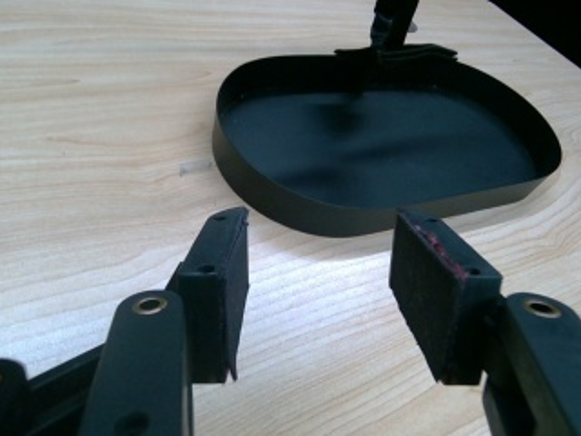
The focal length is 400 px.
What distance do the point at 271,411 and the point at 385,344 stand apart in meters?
0.072

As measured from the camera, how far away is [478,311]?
7.3 cm

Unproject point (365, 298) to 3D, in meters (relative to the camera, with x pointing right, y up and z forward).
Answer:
(0.043, -0.046, 0.226)

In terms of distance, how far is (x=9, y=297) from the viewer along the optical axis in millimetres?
176

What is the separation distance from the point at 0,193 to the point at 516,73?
1.750 feet

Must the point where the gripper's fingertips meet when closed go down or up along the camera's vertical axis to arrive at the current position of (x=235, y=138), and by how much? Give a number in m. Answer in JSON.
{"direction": "up", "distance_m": 0.063}

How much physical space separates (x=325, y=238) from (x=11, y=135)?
199mm

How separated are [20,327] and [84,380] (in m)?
0.139

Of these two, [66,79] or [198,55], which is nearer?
[66,79]

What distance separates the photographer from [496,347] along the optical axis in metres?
0.070

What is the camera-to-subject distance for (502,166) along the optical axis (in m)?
0.342

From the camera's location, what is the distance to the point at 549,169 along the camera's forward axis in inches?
12.96

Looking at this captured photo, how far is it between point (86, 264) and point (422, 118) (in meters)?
0.295

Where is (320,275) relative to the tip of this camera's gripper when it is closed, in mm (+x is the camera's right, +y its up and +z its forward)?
(10, -25, 115)

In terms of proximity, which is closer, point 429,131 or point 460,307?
point 460,307

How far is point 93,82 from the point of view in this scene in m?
0.277

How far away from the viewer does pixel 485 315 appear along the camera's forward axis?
0.241ft

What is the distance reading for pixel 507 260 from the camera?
0.275m

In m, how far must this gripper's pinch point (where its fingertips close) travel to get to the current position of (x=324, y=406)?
0.107

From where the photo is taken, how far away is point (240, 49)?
13.92 inches

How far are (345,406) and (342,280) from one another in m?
0.068

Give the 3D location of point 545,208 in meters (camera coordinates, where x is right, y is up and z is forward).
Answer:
(0.208, 0.008, 0.324)

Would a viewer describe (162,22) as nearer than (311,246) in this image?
No

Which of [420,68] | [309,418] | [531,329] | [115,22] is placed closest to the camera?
[531,329]

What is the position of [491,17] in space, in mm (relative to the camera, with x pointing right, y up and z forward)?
(297, 297, 584)

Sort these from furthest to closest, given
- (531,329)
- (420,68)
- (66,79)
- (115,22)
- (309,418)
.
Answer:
(420,68) → (115,22) → (66,79) → (309,418) → (531,329)

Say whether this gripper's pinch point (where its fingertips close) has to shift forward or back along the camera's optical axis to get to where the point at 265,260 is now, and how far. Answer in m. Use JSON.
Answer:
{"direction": "forward", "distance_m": 0.111}
